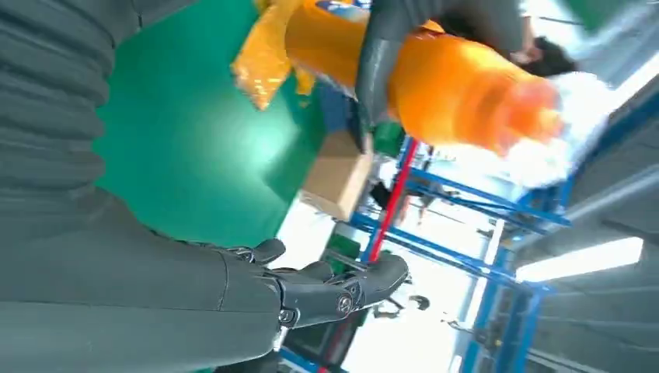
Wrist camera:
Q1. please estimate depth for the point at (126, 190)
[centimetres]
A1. 35.9

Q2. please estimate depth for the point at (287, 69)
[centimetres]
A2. 59.9

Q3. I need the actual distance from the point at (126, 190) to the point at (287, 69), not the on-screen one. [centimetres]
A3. 35.3

